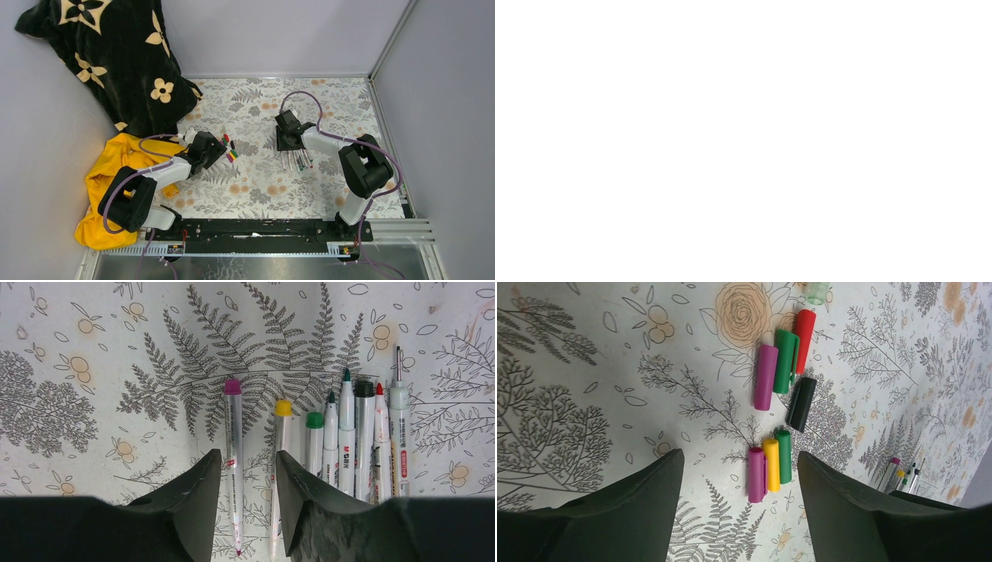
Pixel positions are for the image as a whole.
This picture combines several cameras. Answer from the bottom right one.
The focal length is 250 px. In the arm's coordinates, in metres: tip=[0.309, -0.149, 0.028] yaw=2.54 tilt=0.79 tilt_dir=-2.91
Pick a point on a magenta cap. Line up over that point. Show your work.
Magenta cap: at (756, 474)
Where the gripper would land: (722, 443)
Offset right in the image ≈ 0.021 m
Offset up in the image ≈ -0.026 m
Image right, in the arm's axes = (cos(yaw), sin(yaw)) = (cos(2.54), sin(2.54)) = (-0.824, 0.566)
Image up, in the arm's axes = (-sin(yaw), cos(yaw)) = (-0.566, -0.824)
Move = offset right × image right + offset up × image up = 0.021 × (-0.824, 0.566) + (-0.026) × (-0.566, -0.824) = (-0.003, 0.033) m
Target = tip + move = (0.309, -0.149) + (-0.003, 0.033) = (0.306, -0.116) m
Distance to move = √((-0.003)² + 0.033²) = 0.033 m
Lined up to begin with (within 0.02 m)? 0.033 ≥ 0.02, so no
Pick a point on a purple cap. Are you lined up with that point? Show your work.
Purple cap: at (765, 377)
Where the gripper would land: (722, 443)
Offset right in the image ≈ 0.026 m
Offset up in the image ≈ 0.043 m
Image right, in the arm's axes = (cos(yaw), sin(yaw)) = (cos(2.54), sin(2.54)) = (-0.824, 0.566)
Image up, in the arm's axes = (-sin(yaw), cos(yaw)) = (-0.566, -0.824)
Move = offset right × image right + offset up × image up = 0.026 × (-0.824, 0.566) + 0.043 × (-0.566, -0.824) = (-0.046, -0.021) m
Target = tip + move = (0.309, -0.149) + (-0.046, -0.021) = (0.263, -0.170) m
Distance to move = √((-0.046)² + (-0.021)²) = 0.051 m
Lined up (within 0.02 m)? 0.051 ≥ 0.02, so no
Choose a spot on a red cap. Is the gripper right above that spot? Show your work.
Red cap: at (803, 340)
Where the gripper would land: (722, 443)
Offset right in the image ≈ 0.058 m
Offset up in the image ≈ 0.066 m
Image right, in the arm's axes = (cos(yaw), sin(yaw)) = (cos(2.54), sin(2.54)) = (-0.824, 0.566)
Image up, in the arm's axes = (-sin(yaw), cos(yaw)) = (-0.566, -0.824)
Move = offset right × image right + offset up × image up = 0.058 × (-0.824, 0.566) + 0.066 × (-0.566, -0.824) = (-0.085, -0.022) m
Target = tip + move = (0.309, -0.149) + (-0.085, -0.022) = (0.224, -0.171) m
Distance to move = √((-0.085)² + (-0.022)²) = 0.088 m
Lined up (within 0.02 m)? 0.088 ≥ 0.02, so no
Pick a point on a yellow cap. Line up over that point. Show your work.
Yellow cap: at (771, 465)
Where the gripper would land: (722, 443)
Offset right in the image ≈ 0.034 m
Offset up in the image ≈ -0.021 m
Image right, in the arm's axes = (cos(yaw), sin(yaw)) = (cos(2.54), sin(2.54)) = (-0.824, 0.566)
Image up, in the arm's axes = (-sin(yaw), cos(yaw)) = (-0.566, -0.824)
Move = offset right × image right + offset up × image up = 0.034 × (-0.824, 0.566) + (-0.021) × (-0.566, -0.824) = (-0.016, 0.037) m
Target = tip + move = (0.309, -0.149) + (-0.016, 0.037) = (0.293, -0.112) m
Distance to move = √((-0.016)² + 0.037²) = 0.040 m
Lined up to begin with (within 0.02 m)? 0.040 ≥ 0.02, so no
